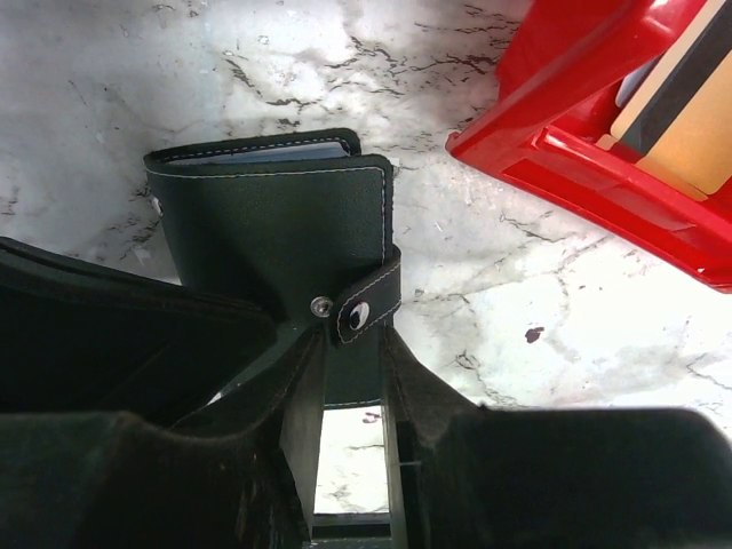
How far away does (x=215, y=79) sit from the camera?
14.2 cm

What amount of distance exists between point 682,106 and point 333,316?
5.34 inches

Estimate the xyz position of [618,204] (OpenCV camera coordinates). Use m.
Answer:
(0.078, -0.023, 0.139)

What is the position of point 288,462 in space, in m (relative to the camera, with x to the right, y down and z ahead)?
(-0.017, 0.039, 0.095)

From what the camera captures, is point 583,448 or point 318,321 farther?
point 318,321

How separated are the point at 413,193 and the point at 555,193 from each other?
0.052 metres

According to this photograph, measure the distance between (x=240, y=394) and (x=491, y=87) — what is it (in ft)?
0.409

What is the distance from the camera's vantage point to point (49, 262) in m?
0.106

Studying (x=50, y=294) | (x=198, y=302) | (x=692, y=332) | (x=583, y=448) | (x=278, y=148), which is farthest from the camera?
(x=692, y=332)

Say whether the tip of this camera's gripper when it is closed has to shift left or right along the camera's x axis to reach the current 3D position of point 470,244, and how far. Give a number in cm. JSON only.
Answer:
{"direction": "right", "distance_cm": 4.6}

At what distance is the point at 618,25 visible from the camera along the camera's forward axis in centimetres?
7.4

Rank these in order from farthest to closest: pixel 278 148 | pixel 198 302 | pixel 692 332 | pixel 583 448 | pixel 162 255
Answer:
pixel 692 332, pixel 162 255, pixel 278 148, pixel 198 302, pixel 583 448

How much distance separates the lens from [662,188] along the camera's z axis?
0.410 ft

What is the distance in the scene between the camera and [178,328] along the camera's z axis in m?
0.125

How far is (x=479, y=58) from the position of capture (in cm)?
14.4

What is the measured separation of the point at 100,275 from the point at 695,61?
18.8cm

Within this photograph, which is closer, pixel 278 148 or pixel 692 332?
pixel 278 148

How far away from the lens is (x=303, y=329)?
0.162m

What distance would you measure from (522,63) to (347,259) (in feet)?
0.254

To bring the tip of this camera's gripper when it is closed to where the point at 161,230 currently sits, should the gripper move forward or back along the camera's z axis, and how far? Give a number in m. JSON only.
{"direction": "forward", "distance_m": 0.018}

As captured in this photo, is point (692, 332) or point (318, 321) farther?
point (692, 332)

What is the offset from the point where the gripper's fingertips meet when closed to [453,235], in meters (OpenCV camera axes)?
(0.039, -0.036, 0.028)

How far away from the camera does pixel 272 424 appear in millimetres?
81

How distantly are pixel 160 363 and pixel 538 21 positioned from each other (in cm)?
14.1

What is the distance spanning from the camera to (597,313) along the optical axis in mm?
204

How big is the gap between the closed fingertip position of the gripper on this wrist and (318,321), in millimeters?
18

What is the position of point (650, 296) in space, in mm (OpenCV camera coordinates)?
(127, 9, 201)
